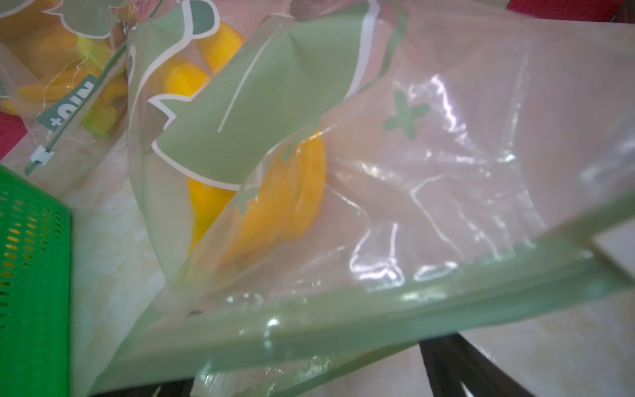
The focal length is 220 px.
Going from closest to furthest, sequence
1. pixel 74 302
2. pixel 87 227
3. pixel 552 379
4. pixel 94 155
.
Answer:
pixel 552 379 < pixel 74 302 < pixel 87 227 < pixel 94 155

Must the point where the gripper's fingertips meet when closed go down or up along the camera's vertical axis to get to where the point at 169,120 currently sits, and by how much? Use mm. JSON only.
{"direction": "up", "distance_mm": 94}

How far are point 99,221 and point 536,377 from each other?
0.383 meters

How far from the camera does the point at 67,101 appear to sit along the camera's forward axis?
0.220 metres

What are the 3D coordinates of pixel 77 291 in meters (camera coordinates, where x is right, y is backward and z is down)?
(-0.222, -0.208, 0.085)

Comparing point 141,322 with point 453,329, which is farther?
point 141,322

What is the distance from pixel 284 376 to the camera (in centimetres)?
15.4

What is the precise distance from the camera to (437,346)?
83 millimetres

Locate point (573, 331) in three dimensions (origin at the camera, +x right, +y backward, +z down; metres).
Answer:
(0.162, -0.138, 0.080)

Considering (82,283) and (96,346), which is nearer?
(96,346)

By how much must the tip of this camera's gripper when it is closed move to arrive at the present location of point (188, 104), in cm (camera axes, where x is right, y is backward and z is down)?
(-7.8, -4.2, -10.3)

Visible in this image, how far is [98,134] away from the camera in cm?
27.0

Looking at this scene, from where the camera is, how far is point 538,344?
138 millimetres

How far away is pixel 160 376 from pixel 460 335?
0.100m

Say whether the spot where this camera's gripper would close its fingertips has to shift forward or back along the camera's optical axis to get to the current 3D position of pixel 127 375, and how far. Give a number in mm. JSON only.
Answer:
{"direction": "back", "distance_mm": 34}

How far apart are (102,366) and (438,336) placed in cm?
25.0

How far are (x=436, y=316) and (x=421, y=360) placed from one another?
2.8 cm

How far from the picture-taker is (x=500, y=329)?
0.145 meters

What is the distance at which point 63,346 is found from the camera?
0.600ft

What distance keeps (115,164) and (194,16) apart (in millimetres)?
201

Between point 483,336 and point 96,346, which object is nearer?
point 483,336

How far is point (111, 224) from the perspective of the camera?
231mm

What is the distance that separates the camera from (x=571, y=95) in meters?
0.200

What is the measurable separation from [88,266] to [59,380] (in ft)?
0.280

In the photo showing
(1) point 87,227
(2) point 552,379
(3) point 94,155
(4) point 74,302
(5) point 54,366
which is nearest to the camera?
(2) point 552,379

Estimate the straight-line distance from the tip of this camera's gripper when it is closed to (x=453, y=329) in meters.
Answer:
0.111

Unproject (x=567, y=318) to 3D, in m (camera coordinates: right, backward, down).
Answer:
(0.161, -0.141, 0.074)
